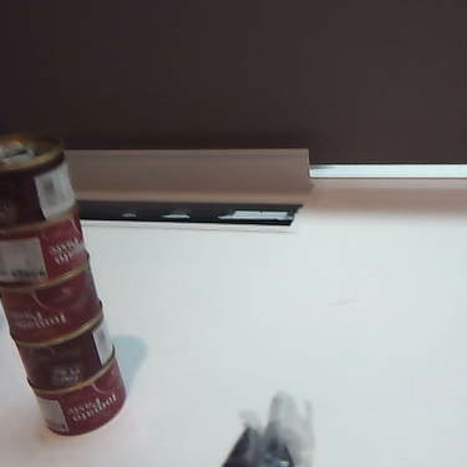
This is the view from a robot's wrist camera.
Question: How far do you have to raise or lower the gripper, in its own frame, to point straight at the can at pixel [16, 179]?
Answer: down by 5.8 centimeters

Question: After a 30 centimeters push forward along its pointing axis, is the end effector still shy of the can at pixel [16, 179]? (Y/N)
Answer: N

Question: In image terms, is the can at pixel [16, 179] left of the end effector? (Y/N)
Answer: Y

